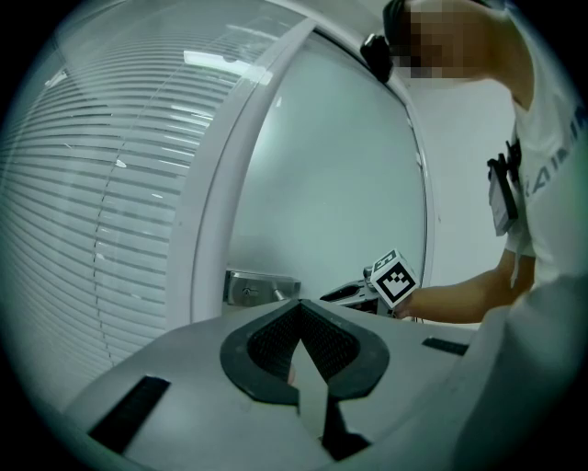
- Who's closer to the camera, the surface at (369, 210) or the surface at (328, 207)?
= surface at (328, 207)
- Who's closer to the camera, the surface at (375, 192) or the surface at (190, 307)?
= surface at (190, 307)
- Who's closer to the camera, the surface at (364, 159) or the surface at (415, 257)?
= surface at (364, 159)
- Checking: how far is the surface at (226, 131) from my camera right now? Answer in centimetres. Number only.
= 17.4
